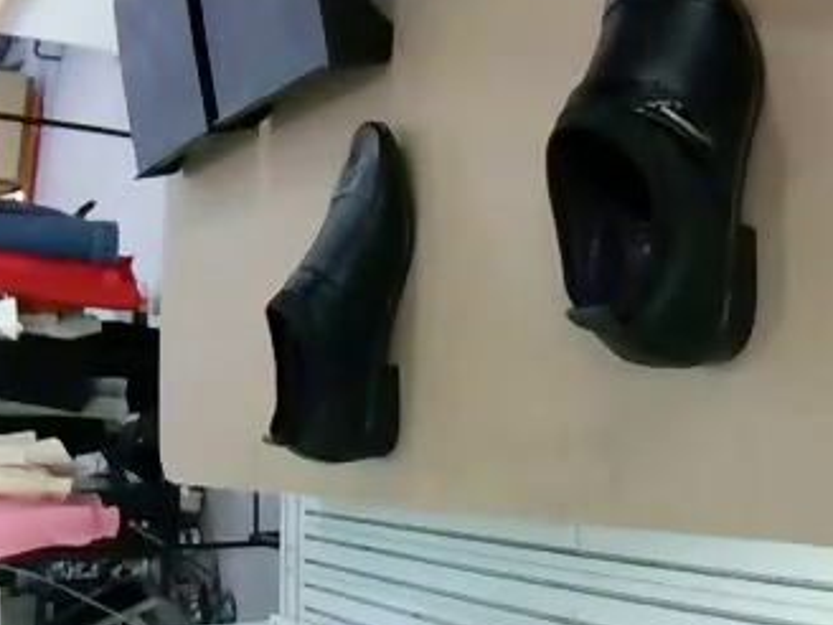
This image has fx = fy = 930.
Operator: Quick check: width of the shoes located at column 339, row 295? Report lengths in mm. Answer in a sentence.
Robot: Edge to edge, the shoes located at column 339, row 295 spans 96 mm.
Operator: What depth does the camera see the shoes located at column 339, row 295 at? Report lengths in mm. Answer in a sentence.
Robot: The shoes located at column 339, row 295 has a depth from the camera of 677 mm.
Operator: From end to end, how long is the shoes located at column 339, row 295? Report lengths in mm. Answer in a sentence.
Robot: Tip to tip, the shoes located at column 339, row 295 measures about 261 mm.
